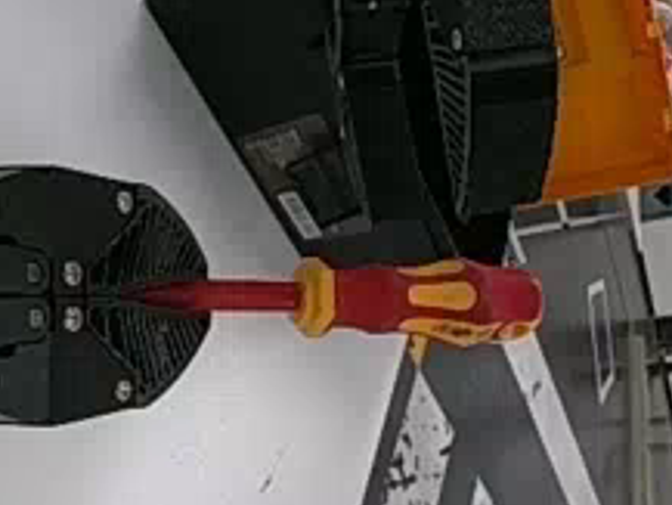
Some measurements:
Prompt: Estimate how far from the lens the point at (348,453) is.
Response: Its depth is about 2.0 ft.

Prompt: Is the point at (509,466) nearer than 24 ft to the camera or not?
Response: Yes.

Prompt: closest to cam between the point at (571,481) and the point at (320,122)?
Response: That would be the point at (320,122).

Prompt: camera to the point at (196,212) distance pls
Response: Roughly 1.7 ft.

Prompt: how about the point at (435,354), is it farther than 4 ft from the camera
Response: Yes.

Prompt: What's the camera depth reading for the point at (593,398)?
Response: The camera is 18.2 ft from the point at (593,398).

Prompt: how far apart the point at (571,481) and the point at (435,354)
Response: Just about 7.7 ft.

